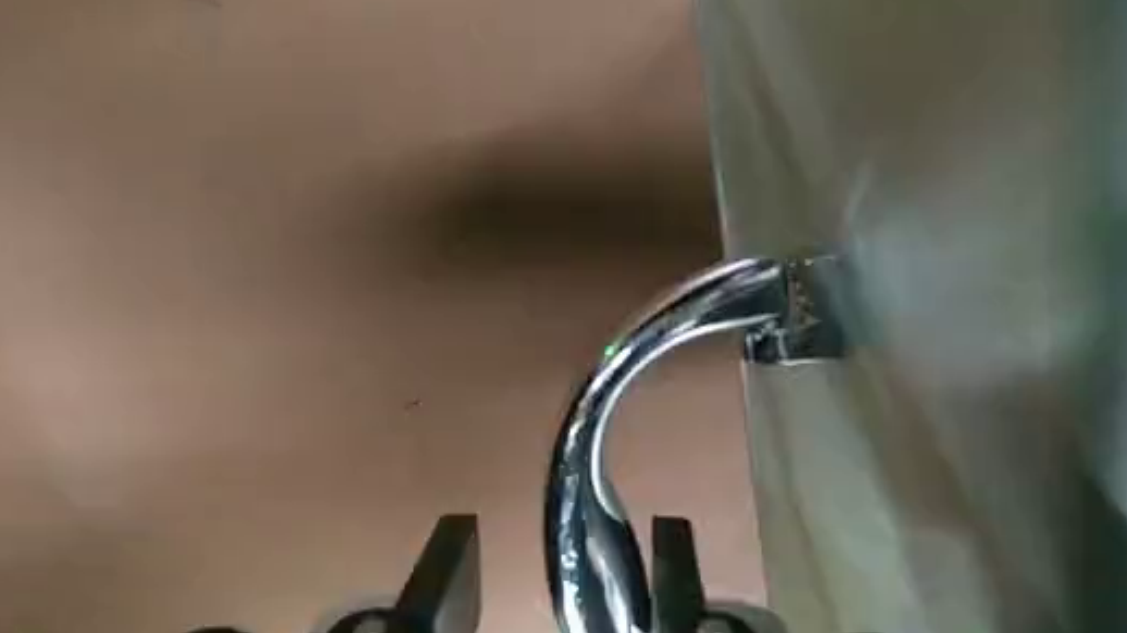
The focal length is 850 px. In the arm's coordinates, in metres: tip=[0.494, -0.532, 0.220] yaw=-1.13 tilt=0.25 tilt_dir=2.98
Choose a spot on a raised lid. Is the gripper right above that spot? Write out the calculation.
Raised lid: pixel (997, 188)
Spot straight below the gripper: (563, 562)
Offset right in the image ≈ 0.062 m
Offset up in the image ≈ 0.076 m
Image right, in the arm's axes = (cos(yaw), sin(yaw)) = (cos(-1.13), sin(-1.13)) = (0.427, -0.904)
Image up, in the arm's axes = (-sin(yaw), cos(yaw)) = (0.904, 0.427)
Move = offset right × image right + offset up × image up = 0.062 × (0.427, -0.904) + 0.076 × (0.904, 0.427) = (0.095, -0.024) m
Target = tip + move = (0.494, -0.532) + (0.095, -0.024) = (0.589, -0.556) m
Length of the move = √(0.095² + (-0.024)²) = 0.098 m
Lined up (within 0.02 m)? 0.098 ≥ 0.02, so no
